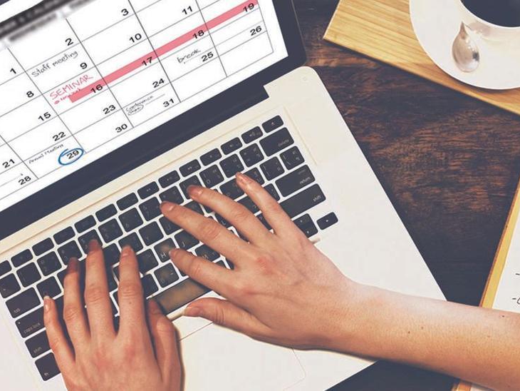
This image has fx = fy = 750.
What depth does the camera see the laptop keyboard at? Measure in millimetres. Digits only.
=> 626
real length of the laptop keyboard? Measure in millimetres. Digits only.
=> 274
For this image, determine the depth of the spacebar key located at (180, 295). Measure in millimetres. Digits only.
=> 623
